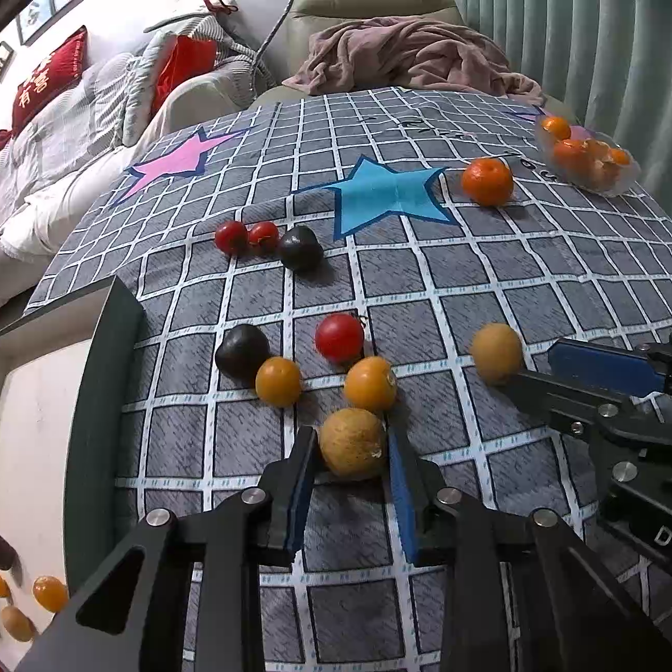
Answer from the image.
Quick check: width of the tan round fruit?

About 2.3 cm

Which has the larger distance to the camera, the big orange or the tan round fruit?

The big orange

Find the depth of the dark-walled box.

About 13.6 cm

